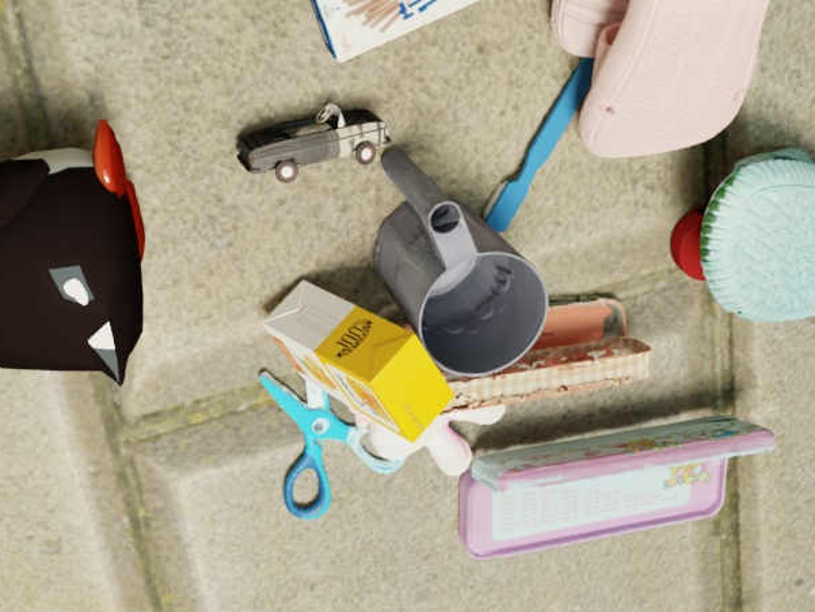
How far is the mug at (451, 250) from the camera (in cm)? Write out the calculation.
Opposite edges: (384, 151), (527, 352)
True span ≈ 15.6 cm
Span in pixels = √((527 − 384)² + (352 − 151)²) = 247 px
Focal length ≈ 1240 px
Distance = focal length × true span ÷ span in pixels = 1240 × 15.6 ÷ 247 = 78.3 cm
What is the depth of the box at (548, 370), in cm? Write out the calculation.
Opposite edges: (448, 384), (650, 349)
True span ≈ 13.8 cm
Span in pixels = √((650 − 448)² + (384 − 349)²) = 205 px
Distance = focal length × true span ÷ span in pixels = 1240 × 13.8 ÷ 205 = 83.5 cm
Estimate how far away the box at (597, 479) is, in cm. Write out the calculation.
Opposite edges: (459, 499), (775, 445)
True span ≈ 23.3 cm
Span in pixels = √((775 − 459)² + (499 − 445)²) = 321 px
Distance = focal length × true span ÷ span in pixels = 1240 × 23.3 ÷ 321 = 90.0 cm
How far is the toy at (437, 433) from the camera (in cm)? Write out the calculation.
Opposite edges: (351, 409), (501, 418)
True span ≈ 10.4 cm
Span in pixels = √((501 − 351)² + (418 − 409)²) = 150 px
Distance = focal length × true span ÷ span in pixels = 1240 × 10.4 ÷ 150 = 86.0 cm
